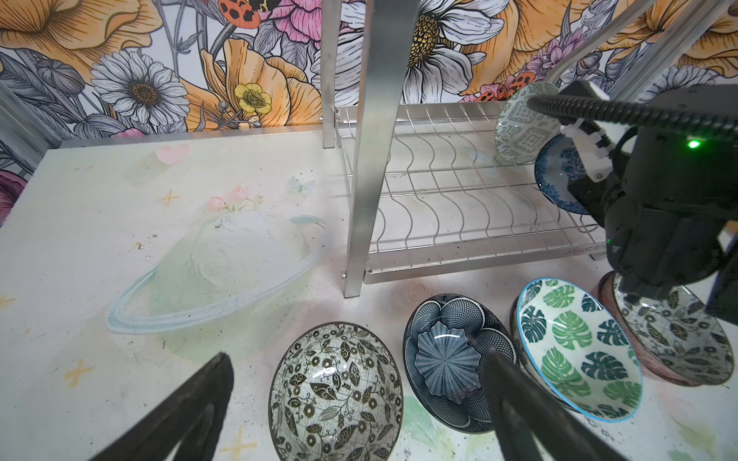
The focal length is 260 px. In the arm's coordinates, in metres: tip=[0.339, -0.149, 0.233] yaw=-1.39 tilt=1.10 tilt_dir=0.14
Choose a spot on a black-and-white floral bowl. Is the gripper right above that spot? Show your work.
Black-and-white floral bowl: pixel (335, 392)
Spot straight below the gripper: (341, 405)
Gap right in the picture ≈ -0.007 m
Gap up in the picture ≈ 0.010 m
Picture right, in the arm's axes = (cos(yaw), sin(yaw)) = (cos(-1.39), sin(-1.39)) = (0.180, -0.984)
Picture up, in the arm's axes = (-sin(yaw), cos(yaw)) = (0.984, 0.180)
Move = gap right · picture right + gap up · picture up = -0.007 · (0.180, -0.984) + 0.010 · (0.984, 0.180) = (0.009, 0.009) m
Goal = tip + move = (0.339, -0.149) + (0.009, 0.009) = (0.348, -0.140) m
Distance to move = √(0.009² + 0.009²) = 0.013 m
Lined up (within 0.02 m)? 0.013 < 0.02, so yes
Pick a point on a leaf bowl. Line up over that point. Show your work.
Leaf bowl: pixel (575, 346)
Spot straight below the gripper: (341, 405)
Gap right in the picture ≈ 0.263 m
Gap up in the picture ≈ 0.048 m
Picture right, in the arm's axes = (cos(yaw), sin(yaw)) = (cos(-1.39), sin(-1.39)) = (0.180, -0.984)
Picture up, in the arm's axes = (-sin(yaw), cos(yaw)) = (0.984, 0.180)
Move = gap right · picture right + gap up · picture up = 0.263 · (0.180, -0.984) + 0.048 · (0.984, 0.180) = (0.095, -0.250) m
Goal = tip + move = (0.339, -0.149) + (0.095, -0.250) = (0.434, -0.399) m
Distance to move = √(0.095² + (-0.250)²) = 0.267 m
Lined up to begin with (within 0.02 m)? 0.267 ≥ 0.02, so no
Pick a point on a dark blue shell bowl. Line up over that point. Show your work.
Dark blue shell bowl: pixel (450, 360)
Spot straight below the gripper: (341, 405)
Gap right in the picture ≈ 0.121 m
Gap up in the picture ≈ 0.039 m
Picture right, in the arm's axes = (cos(yaw), sin(yaw)) = (cos(-1.39), sin(-1.39)) = (0.180, -0.984)
Picture up, in the arm's axes = (-sin(yaw), cos(yaw)) = (0.984, 0.180)
Move = gap right · picture right + gap up · picture up = 0.121 · (0.180, -0.984) + 0.039 · (0.984, 0.180) = (0.060, -0.112) m
Goal = tip + move = (0.339, -0.149) + (0.060, -0.112) = (0.399, -0.261) m
Distance to move = √(0.060² + (-0.112)²) = 0.127 m
Lined up to begin with (within 0.02 m)? 0.127 ≥ 0.02, so no
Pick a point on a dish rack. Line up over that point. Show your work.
Dish rack: pixel (460, 208)
Spot straight below the gripper: (341, 405)
Gap right in the picture ≈ 0.185 m
Gap up in the picture ≈ 0.249 m
Picture right, in the arm's axes = (cos(yaw), sin(yaw)) = (cos(-1.39), sin(-1.39)) = (0.180, -0.984)
Picture up, in the arm's axes = (-sin(yaw), cos(yaw)) = (0.984, 0.180)
Move = gap right · picture right + gap up · picture up = 0.185 · (0.180, -0.984) + 0.249 · (0.984, 0.180) = (0.278, -0.137) m
Goal = tip + move = (0.339, -0.149) + (0.278, -0.137) = (0.617, -0.286) m
Distance to move = √(0.278² + (-0.137)²) = 0.310 m
Lined up to begin with (within 0.02 m)? 0.310 ≥ 0.02, so no
